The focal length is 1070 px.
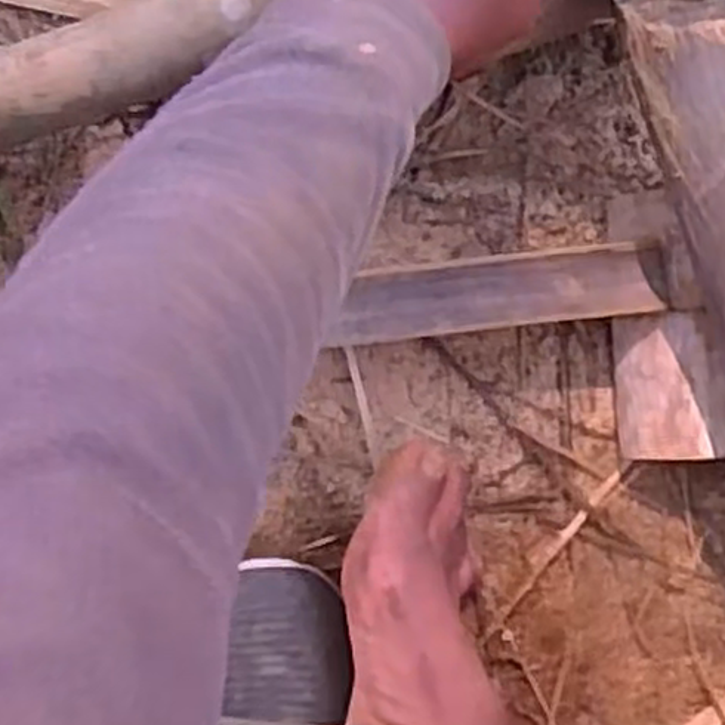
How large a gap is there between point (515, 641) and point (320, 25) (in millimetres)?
341

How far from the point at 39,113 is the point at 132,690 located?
333 millimetres

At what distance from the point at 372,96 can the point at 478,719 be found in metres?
0.276

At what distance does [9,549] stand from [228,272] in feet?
0.313

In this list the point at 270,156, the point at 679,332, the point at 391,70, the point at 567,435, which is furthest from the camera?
the point at 567,435

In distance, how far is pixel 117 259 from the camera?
0.251 m

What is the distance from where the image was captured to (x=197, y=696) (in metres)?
0.216

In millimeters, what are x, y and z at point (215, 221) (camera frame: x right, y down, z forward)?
(-38, -37, 275)

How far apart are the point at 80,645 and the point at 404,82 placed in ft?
0.761

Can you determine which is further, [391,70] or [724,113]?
[724,113]

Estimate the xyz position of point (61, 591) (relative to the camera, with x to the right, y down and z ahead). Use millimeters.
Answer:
(-54, 41, 197)

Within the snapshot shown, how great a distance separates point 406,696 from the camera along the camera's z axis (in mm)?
470

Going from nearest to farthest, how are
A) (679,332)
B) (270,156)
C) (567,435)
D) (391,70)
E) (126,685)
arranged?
1. (126,685)
2. (270,156)
3. (391,70)
4. (679,332)
5. (567,435)

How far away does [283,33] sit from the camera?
346mm

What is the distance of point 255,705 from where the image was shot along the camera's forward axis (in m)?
0.518

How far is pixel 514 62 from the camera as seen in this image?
21.67 inches

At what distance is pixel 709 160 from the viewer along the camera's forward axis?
42.5 cm

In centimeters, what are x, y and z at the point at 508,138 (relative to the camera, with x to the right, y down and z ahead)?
(7.6, -11.8, 55.0)

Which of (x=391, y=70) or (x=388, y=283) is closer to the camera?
(x=391, y=70)

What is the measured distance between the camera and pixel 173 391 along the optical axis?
241 millimetres

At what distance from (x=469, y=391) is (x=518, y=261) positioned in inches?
3.23

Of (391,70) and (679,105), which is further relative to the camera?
(679,105)

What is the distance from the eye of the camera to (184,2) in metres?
0.442
